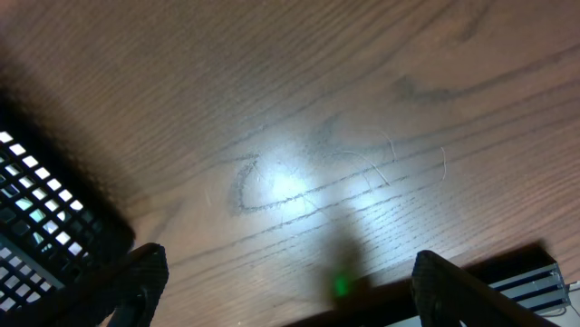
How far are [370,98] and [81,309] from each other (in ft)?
0.68

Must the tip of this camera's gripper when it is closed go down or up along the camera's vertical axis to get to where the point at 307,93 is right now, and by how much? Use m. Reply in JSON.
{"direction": "up", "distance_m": 0.087}

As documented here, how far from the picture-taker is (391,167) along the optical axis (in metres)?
0.24

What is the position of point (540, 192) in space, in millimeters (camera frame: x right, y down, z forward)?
(212, 25, 243)

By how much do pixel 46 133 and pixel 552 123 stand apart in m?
0.41

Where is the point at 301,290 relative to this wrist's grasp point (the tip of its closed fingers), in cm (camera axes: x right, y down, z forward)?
(1.5, 10.0, 21.5)

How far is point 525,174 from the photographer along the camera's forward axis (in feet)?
0.78

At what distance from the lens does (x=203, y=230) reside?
0.28 metres

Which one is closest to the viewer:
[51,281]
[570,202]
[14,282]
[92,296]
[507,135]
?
[92,296]

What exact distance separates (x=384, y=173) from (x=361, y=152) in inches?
1.14

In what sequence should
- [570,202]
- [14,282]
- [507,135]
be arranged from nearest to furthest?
[507,135] → [570,202] → [14,282]

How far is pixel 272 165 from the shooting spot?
24.9cm

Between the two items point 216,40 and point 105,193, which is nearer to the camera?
point 216,40

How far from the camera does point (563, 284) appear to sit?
0.26 m

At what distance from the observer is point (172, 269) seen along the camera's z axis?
1.013ft

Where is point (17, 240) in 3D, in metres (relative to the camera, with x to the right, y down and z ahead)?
(-0.179, 0.052, 0.194)

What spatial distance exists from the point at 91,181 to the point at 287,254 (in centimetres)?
19.5

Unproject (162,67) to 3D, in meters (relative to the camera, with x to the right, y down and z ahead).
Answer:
(-0.094, -0.071, 0.220)

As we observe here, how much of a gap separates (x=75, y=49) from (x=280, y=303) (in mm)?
300

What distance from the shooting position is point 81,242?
23.6cm

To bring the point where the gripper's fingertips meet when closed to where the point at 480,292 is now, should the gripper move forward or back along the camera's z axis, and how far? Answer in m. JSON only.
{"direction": "back", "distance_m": 0.029}

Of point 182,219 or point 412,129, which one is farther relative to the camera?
point 182,219

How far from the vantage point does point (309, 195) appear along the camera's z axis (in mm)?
259

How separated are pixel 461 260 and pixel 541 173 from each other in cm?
10.2

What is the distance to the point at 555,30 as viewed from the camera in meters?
0.19

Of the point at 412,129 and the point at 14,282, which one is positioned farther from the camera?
the point at 14,282

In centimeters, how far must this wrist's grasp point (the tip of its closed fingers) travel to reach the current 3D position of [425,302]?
4.2
